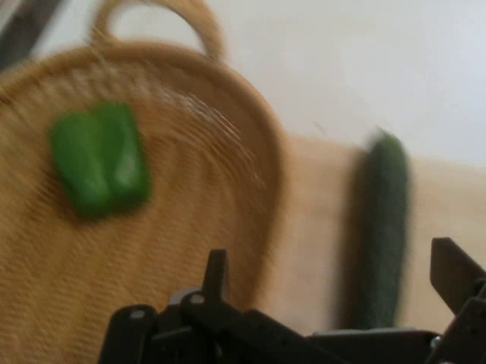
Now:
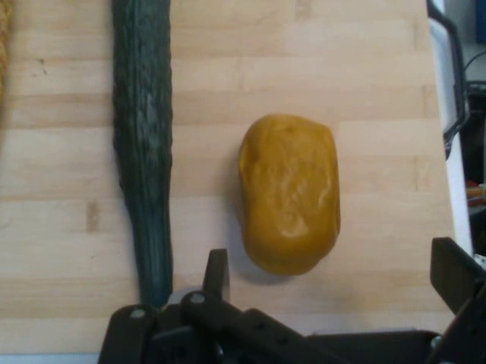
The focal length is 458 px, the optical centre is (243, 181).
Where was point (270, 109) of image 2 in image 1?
out of view
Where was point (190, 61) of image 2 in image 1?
out of view
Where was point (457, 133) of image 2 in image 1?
out of view
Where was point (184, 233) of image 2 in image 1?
out of view
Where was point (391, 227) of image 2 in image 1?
out of view
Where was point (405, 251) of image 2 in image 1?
out of view
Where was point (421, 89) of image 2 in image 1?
out of view
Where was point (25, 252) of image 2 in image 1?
out of view
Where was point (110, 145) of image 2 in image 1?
out of view
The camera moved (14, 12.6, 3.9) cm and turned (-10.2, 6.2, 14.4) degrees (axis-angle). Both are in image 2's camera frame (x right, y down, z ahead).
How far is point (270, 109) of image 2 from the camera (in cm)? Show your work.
Match in image 1: out of view, so can't triangulate
Depth by eye ≈ 29.9 cm
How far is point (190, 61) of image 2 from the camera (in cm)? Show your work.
Match in image 1: out of view, so can't triangulate
Depth by eye ≈ 30.6 cm
